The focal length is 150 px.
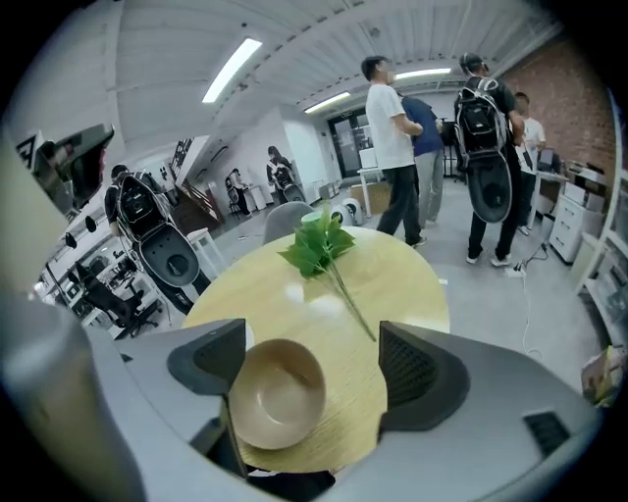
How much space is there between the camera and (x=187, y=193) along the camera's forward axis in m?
5.17

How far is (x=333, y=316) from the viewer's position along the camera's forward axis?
22.8 centimetres

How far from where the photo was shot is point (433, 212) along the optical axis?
1.61 metres

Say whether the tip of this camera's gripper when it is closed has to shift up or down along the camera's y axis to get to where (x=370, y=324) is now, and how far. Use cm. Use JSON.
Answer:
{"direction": "down", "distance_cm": 5.6}

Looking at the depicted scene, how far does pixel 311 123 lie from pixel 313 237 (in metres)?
5.32

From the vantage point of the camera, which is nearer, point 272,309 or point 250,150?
point 272,309

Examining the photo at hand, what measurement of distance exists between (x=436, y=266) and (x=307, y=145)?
14.329 feet

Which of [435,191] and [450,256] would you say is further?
[435,191]

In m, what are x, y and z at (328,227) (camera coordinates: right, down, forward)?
(0.038, -0.050, 0.341)

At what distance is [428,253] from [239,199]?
4709mm

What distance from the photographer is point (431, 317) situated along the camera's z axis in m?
0.17

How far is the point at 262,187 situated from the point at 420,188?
4331mm

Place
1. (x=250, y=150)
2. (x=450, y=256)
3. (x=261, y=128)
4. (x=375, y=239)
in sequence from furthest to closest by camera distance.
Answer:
(x=250, y=150) > (x=261, y=128) > (x=450, y=256) > (x=375, y=239)

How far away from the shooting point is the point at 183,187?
16.709 ft

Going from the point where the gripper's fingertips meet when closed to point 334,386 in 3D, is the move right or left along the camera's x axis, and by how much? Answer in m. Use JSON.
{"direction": "right", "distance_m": 0.033}

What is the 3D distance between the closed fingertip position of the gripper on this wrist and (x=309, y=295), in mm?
180

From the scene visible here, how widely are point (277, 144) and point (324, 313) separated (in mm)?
4407

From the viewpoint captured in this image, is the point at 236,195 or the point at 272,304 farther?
the point at 236,195

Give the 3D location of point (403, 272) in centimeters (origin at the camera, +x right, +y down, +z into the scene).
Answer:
(17.6, 4.3, 25.6)

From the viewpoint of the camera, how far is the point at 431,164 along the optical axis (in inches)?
48.67

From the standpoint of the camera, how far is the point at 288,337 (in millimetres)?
215

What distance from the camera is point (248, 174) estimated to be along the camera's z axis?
14.468 ft

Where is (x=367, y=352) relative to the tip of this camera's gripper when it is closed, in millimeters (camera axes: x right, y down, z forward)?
(79, 80, 57)

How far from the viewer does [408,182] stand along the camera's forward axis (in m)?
1.02

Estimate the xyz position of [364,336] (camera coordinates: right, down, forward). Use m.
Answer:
(0.073, 0.121, 0.183)

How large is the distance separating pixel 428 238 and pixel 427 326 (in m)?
1.74

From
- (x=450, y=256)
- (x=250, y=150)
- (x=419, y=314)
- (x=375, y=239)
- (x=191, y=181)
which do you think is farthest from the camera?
(x=191, y=181)
